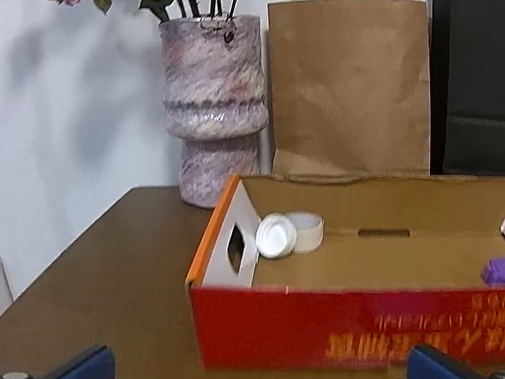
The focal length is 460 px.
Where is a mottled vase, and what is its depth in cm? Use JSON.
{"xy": [210, 58], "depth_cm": 49.3}
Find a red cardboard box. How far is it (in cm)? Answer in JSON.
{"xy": [412, 295], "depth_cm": 27.2}
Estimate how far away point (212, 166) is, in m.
0.56
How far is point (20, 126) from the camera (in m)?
0.70
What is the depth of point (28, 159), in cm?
72.5
